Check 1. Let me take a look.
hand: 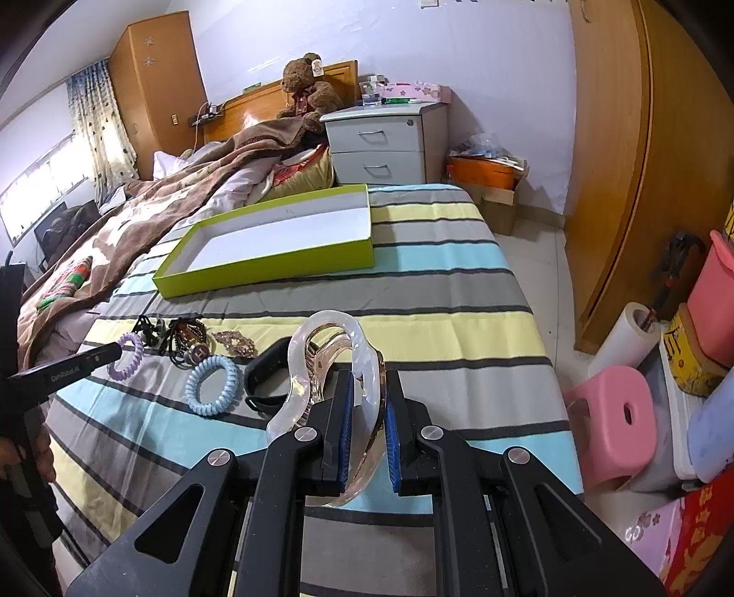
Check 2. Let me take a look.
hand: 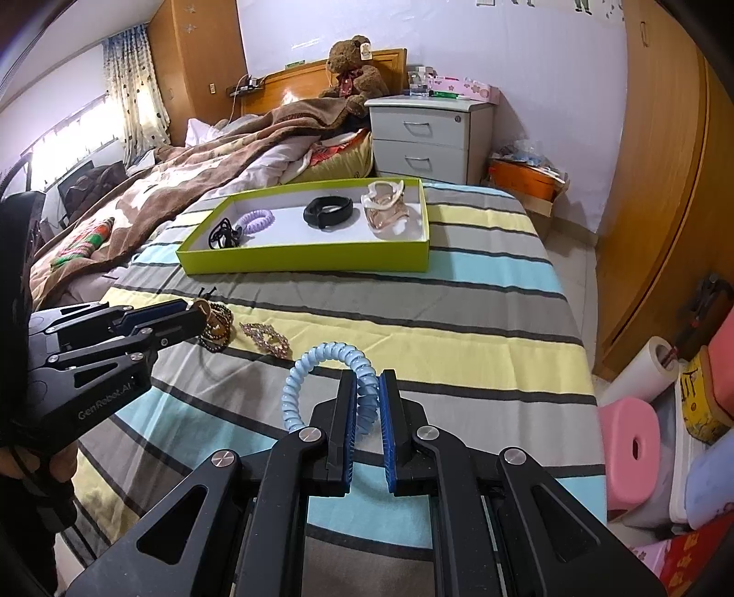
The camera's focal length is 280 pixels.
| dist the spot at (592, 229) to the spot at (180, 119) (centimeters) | 300.9 |
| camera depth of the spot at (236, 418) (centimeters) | 17.0 |
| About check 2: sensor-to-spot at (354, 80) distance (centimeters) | 91.0 |
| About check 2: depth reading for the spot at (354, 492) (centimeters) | 13.4 |
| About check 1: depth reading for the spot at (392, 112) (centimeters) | 80.8 |
